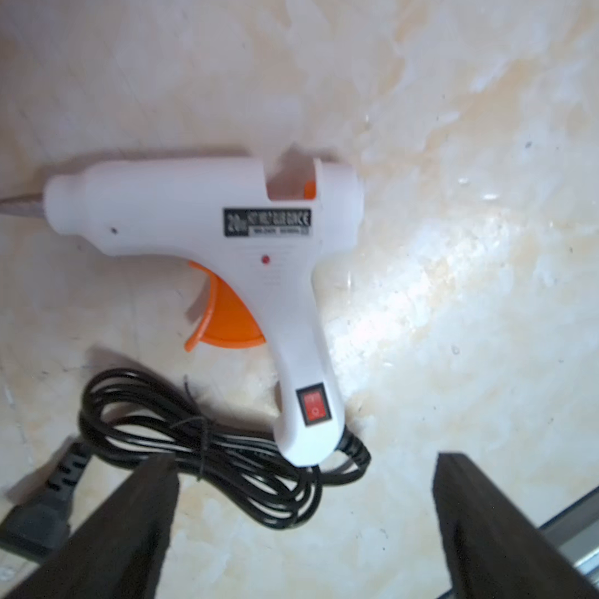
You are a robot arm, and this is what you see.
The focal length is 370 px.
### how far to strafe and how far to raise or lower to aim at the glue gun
left 1.4 inches / up 1.8 inches

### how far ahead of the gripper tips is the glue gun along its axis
2.2 inches

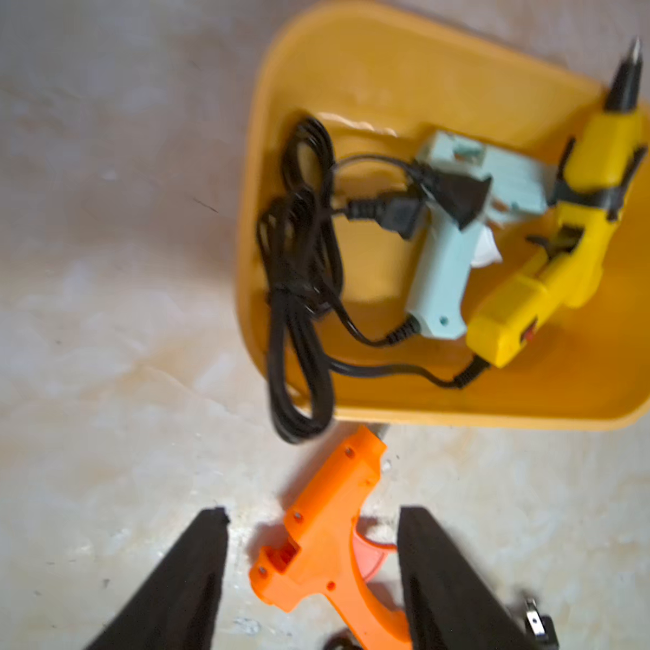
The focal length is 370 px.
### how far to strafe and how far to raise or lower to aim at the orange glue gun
right 0.3 inches / down 4.4 inches

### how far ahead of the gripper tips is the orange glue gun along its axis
2.4 inches

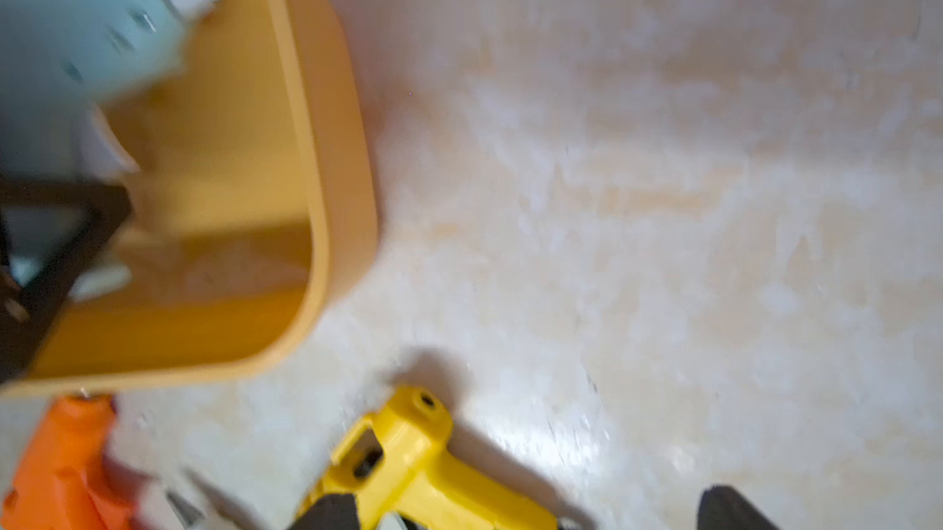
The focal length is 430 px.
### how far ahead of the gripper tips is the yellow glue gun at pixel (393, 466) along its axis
3.2 inches

